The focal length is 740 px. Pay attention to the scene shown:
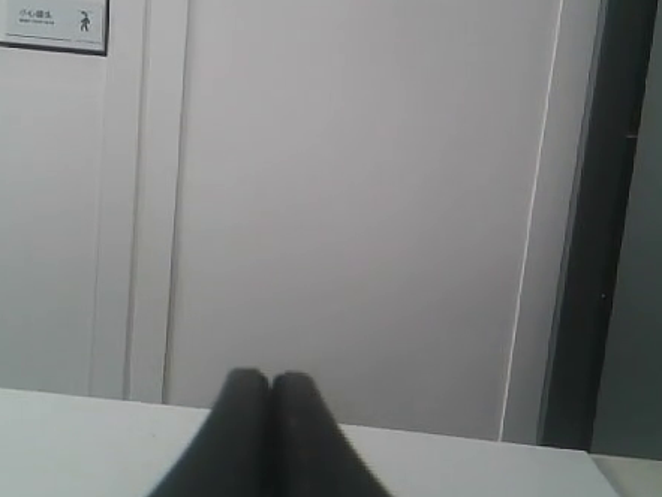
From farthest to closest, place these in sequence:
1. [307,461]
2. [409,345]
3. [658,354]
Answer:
1. [409,345]
2. [658,354]
3. [307,461]

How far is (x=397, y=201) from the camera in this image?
1075 millimetres

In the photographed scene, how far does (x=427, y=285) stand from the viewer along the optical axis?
1092 mm

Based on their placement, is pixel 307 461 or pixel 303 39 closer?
pixel 307 461

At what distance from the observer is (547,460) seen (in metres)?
0.71

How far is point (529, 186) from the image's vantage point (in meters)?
1.07

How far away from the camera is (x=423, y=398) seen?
1122mm

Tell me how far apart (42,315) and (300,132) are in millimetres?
488

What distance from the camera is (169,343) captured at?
3.674 feet

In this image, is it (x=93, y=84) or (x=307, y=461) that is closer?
(x=307, y=461)

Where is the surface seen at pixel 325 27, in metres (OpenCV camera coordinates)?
(-0.008, -0.314, 1.045)

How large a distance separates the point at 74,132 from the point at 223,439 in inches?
42.08

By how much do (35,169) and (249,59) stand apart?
0.36 meters

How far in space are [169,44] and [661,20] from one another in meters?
0.67

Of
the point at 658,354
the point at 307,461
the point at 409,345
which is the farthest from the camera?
the point at 409,345

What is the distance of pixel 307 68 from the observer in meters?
1.05

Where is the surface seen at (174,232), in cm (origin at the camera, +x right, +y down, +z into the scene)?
(-23.5, -2.3, 109.2)

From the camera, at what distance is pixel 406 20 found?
1040mm

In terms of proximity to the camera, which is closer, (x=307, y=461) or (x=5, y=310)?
(x=307, y=461)

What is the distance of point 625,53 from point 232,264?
2.014ft

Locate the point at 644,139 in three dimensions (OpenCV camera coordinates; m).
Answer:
(0.416, -0.146, 1.025)

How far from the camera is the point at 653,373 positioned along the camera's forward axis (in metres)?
1.02

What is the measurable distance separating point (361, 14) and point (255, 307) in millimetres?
453
